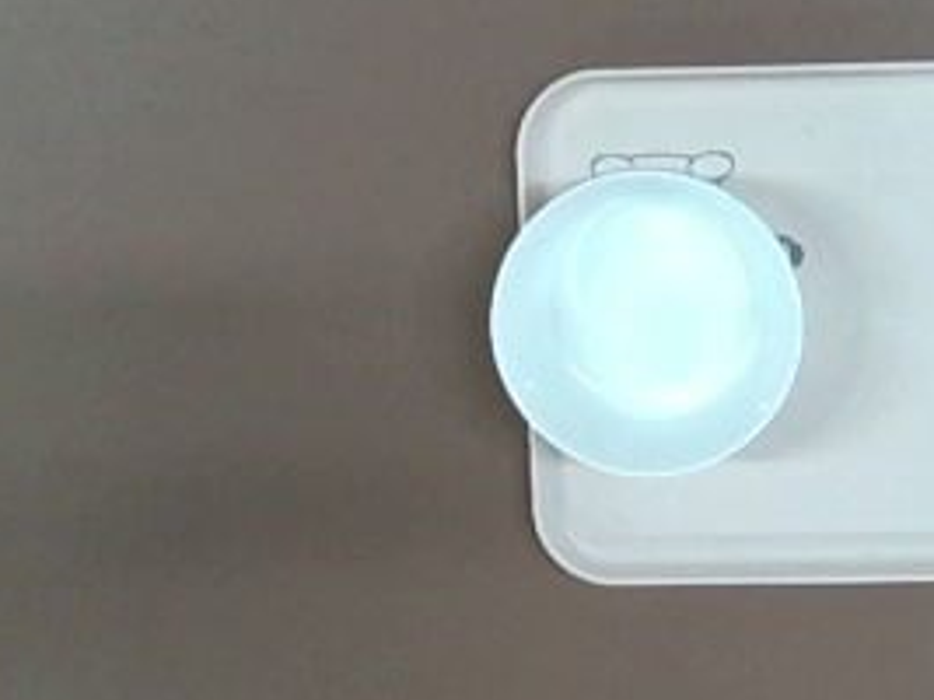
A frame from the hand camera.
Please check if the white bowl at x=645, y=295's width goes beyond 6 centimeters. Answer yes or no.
Yes

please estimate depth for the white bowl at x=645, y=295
The distance between the lens and the white bowl at x=645, y=295 is 55.3 centimeters.

